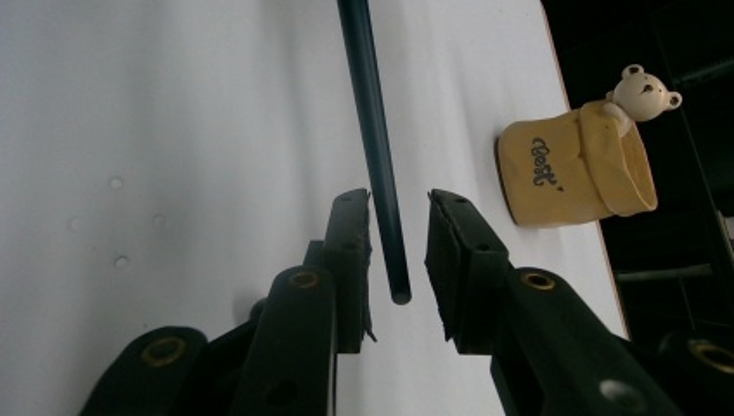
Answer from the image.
In camera coordinates, the yellow bear cup located at <575, 160> has a depth of 23.1 centimeters.
The spot at <217, 300> and the spot at <722, 165> differ in depth, and the closer of them is the spot at <217, 300>.
The spot at <113, 226> has a depth from the camera of 10.3 centimeters.
Seen from the camera, the spot at <414, 330> lies at a depth of 17.3 centimeters.
